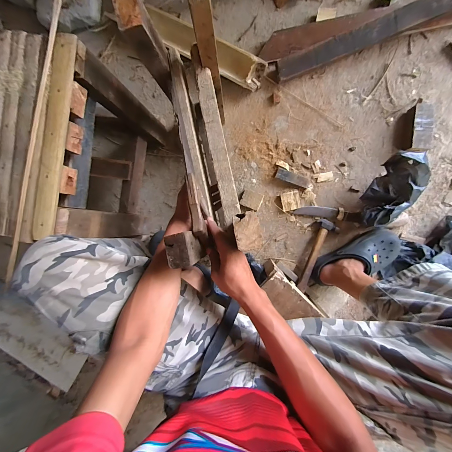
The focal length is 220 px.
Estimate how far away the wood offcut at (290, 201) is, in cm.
74.5
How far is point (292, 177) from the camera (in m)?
0.73
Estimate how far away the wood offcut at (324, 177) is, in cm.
74.6
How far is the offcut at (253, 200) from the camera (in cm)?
75.5
